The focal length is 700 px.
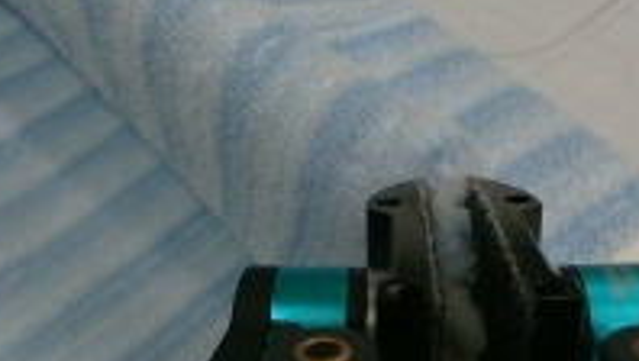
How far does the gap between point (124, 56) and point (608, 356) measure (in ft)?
0.419

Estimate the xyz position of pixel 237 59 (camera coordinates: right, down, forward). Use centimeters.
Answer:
(-1.4, -2.1, 12.6)

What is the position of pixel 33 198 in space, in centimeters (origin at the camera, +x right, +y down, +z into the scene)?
(-7.0, 0.5, 17.9)

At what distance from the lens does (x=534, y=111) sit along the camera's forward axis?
19.1 cm

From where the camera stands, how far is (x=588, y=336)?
0.255ft

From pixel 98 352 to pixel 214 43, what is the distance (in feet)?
0.231

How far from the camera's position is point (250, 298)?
8.5 cm

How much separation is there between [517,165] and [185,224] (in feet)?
0.277

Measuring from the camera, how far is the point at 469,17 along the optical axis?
21.9 cm

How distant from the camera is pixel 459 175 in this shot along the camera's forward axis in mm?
113

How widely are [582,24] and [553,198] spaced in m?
0.073

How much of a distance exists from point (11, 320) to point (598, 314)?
0.127 meters

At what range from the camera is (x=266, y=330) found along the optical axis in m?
0.081

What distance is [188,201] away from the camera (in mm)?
177

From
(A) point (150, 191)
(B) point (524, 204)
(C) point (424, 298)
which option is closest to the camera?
(C) point (424, 298)

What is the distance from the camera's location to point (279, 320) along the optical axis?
8.2 centimetres

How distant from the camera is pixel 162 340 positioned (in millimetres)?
152

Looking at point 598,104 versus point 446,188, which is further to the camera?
point 598,104

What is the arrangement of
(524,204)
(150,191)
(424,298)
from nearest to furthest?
(424,298) → (524,204) → (150,191)

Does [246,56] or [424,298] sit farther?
[246,56]

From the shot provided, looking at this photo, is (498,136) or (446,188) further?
(498,136)

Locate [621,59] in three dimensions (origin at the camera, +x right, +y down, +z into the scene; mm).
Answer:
(90, -36, 204)

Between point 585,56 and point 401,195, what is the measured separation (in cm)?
13.3
